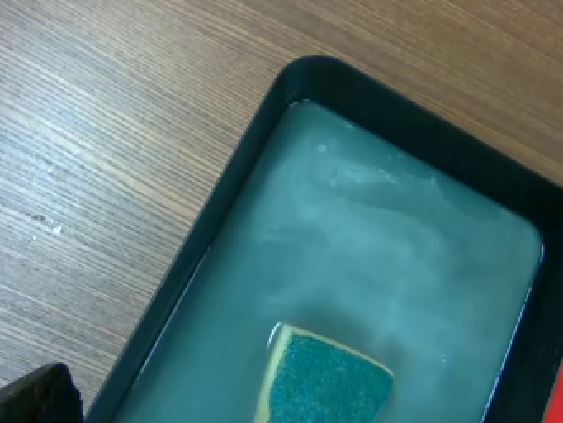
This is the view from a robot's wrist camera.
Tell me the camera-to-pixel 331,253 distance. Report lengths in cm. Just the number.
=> 28.4
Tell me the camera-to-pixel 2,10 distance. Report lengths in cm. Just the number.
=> 29.2
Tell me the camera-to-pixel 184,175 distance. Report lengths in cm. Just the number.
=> 28.6
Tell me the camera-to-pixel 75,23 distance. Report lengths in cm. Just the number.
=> 29.5
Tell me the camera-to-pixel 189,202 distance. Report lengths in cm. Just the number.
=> 28.3
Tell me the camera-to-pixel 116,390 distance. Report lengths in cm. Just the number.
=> 24.1
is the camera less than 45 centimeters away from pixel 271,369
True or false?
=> true
